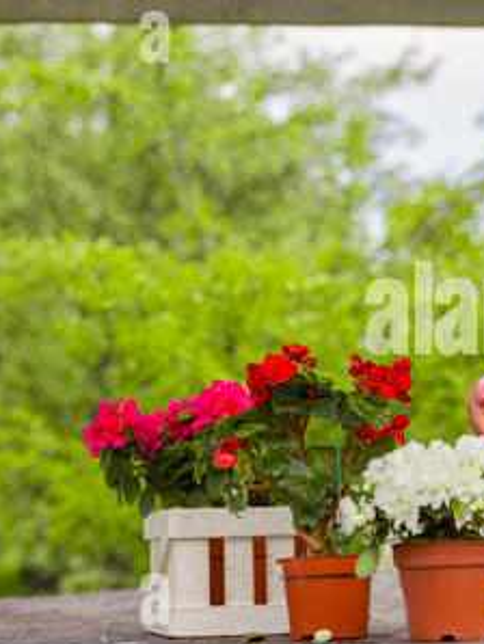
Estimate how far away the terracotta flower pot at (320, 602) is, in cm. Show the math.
Endpoints: (285, 597), (370, 597)
Physical size ≈ 11.1 cm
Size in the image = 370 - 285 = 85 px
Focal length ≈ 2300 px
Depth = focal length · physical size / size in the image = 2300 · 11.1 / 85 = 300.4 cm
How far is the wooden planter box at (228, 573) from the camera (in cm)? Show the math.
Endpoints: (144, 538), (297, 538)
Physical size ≈ 21.9 cm
Size in the image = 297 - 144 = 153 px
Depth = focal length · physical size / size in the image = 2300 · 21.9 / 153 = 329.2 cm
